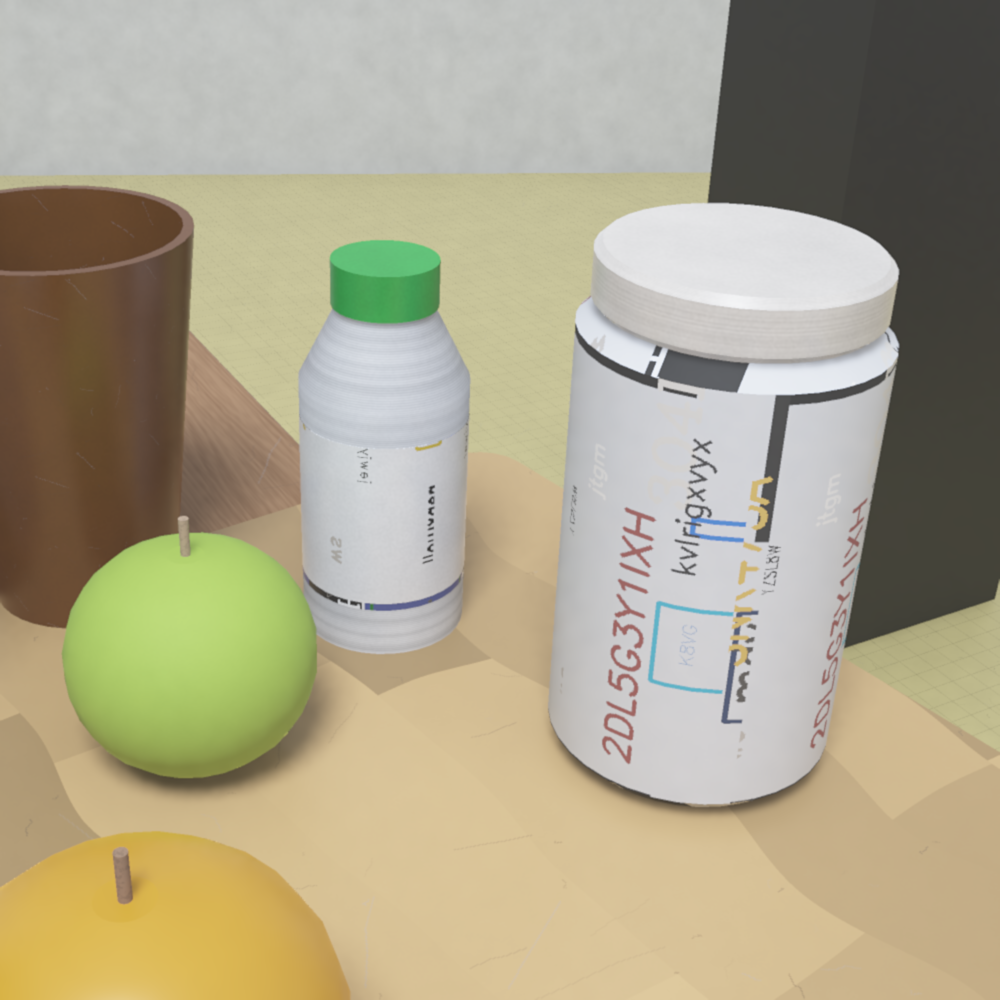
> i need the depth for the jar at [716, 495]
[cm] A rough figure will do.
33
> Depth of the surface at [877, 129] minus depth of the bottle at [384, 455] (cm)? A rough figure will do.
92
> Where along the depth axis is the cup at [88, 385], counting from the camera (cm)? A rough figure will do.
39
> depth check: the surface at [857, 617] vs the surface at [338, 346], which is farther
surface at [857, 617]
> Let me know the depth of the surface at [509, 22]. [cm] A rough figure will do.
307
